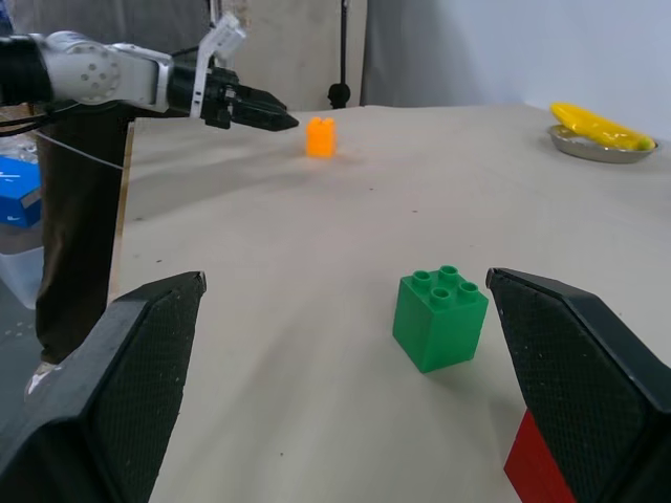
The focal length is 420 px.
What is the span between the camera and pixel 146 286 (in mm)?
84

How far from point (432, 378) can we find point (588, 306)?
0.462 feet

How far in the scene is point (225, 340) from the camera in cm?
22.4

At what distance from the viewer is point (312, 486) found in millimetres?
155

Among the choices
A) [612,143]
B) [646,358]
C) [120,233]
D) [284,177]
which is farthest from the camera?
[612,143]

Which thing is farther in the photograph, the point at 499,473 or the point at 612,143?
the point at 612,143

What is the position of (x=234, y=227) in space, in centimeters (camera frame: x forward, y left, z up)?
(34.0, 7.7, 1.8)

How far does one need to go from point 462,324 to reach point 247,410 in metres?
0.11

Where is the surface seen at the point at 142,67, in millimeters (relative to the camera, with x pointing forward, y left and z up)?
(388, 175, 171)

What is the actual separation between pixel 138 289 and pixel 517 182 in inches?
17.96

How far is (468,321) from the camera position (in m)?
0.20

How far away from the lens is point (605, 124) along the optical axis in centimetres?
57.1

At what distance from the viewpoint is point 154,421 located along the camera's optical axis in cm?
7.2

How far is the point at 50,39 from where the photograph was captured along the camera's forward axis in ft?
1.16

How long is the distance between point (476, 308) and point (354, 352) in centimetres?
6.6

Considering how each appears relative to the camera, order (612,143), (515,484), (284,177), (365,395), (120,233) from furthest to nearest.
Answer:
(612,143), (284,177), (120,233), (365,395), (515,484)

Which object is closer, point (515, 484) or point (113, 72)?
point (515, 484)

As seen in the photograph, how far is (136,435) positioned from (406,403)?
5.82 inches

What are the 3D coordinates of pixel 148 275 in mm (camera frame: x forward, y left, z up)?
(277, 120, -17)

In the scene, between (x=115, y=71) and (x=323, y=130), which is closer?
(x=115, y=71)

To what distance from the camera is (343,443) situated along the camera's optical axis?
0.563 ft

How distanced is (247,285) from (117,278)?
8.7cm

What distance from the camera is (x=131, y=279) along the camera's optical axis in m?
0.27
